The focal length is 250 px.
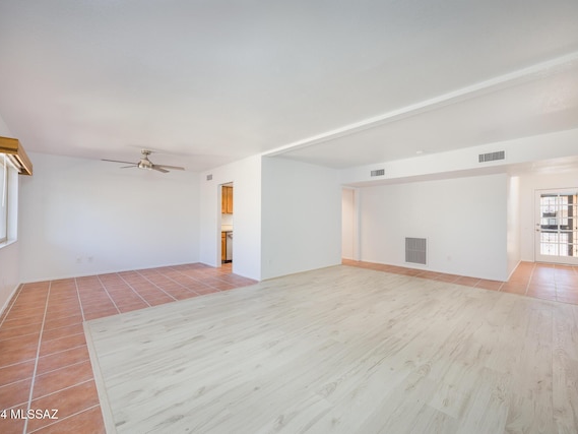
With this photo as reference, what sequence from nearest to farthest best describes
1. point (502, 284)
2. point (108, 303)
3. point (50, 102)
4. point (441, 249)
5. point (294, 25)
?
1. point (294, 25)
2. point (50, 102)
3. point (108, 303)
4. point (502, 284)
5. point (441, 249)

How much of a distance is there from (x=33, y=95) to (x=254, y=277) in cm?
405

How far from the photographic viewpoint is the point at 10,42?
74.7 inches

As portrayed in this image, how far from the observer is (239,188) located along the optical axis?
18.4ft

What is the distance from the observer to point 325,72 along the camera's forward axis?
2221 millimetres

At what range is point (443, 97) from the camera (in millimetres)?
2570

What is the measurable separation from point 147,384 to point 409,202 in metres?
6.35

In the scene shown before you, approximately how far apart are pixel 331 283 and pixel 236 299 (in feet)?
6.21

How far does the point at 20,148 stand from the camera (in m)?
3.38

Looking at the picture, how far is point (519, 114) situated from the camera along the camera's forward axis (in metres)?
3.00

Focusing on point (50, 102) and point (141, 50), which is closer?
point (141, 50)

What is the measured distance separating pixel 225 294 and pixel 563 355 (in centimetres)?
412

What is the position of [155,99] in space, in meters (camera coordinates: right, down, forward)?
(-1.44, -1.28, 2.77)

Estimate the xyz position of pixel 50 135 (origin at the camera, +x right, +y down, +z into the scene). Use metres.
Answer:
(-3.76, -1.28, 4.06)

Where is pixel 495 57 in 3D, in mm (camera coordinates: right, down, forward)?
(1647, -1269, 1958)

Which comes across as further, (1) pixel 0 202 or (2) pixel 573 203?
(2) pixel 573 203

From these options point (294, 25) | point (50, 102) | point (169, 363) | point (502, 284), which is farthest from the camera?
point (502, 284)

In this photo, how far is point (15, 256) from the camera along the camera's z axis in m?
4.51

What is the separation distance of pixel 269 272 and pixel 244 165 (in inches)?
93.1

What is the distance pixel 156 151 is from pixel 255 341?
4.10 m

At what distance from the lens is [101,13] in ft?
5.29

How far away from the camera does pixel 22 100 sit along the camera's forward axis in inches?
112

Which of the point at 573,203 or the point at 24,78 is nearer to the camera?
the point at 24,78
